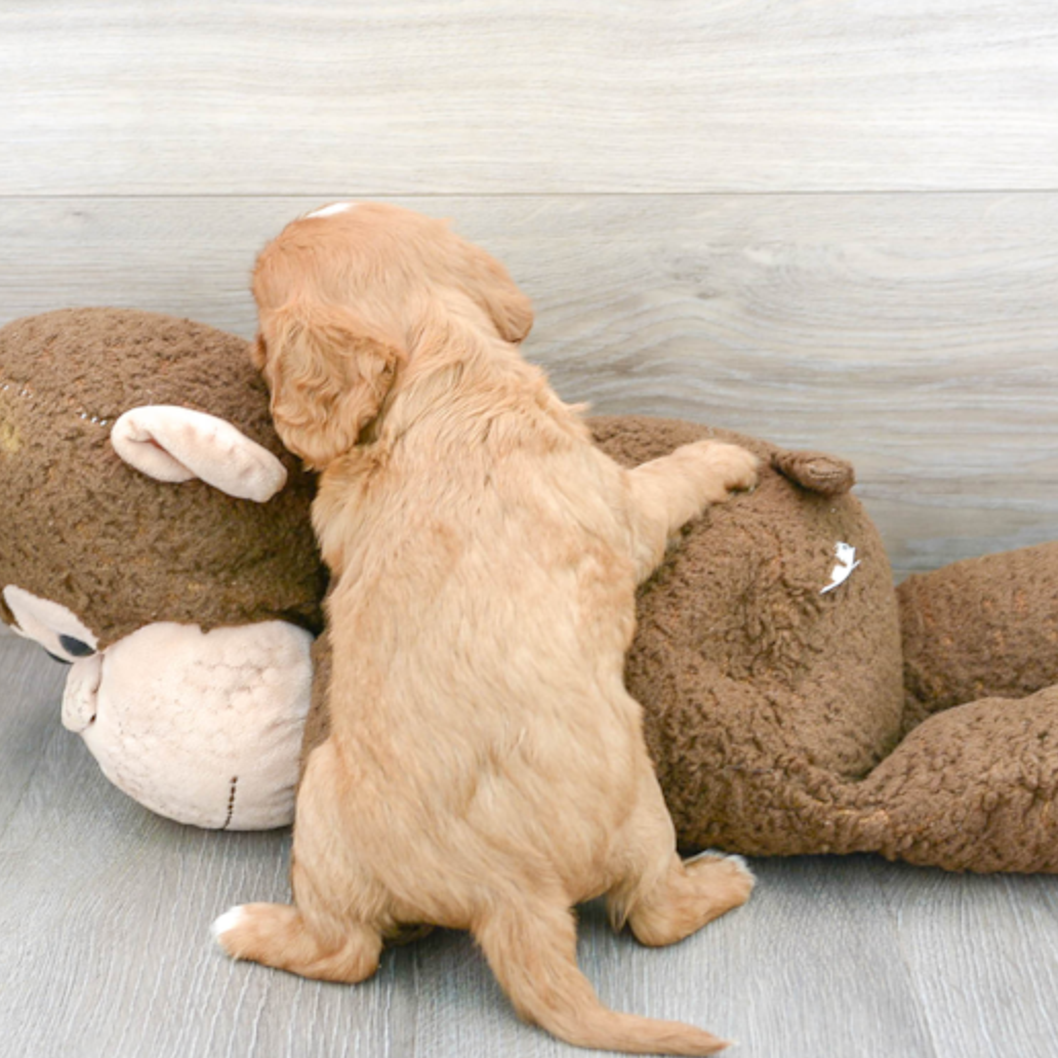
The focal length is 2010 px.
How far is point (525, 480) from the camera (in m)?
0.695
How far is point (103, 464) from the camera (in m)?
0.743
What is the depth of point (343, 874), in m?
0.686
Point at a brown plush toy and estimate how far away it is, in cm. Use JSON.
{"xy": [720, 655], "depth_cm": 75.7}
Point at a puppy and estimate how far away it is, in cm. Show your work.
Location: (472, 630)
Edges: (398, 212), (540, 1024)
Apparent span = √((540 - 398)² + (1024 - 212)²) = 824 px
True span ≈ 28.4 cm
Distance = focal length × true span / apparent span = 2010 × 28.4 / 824 = 69.3 cm
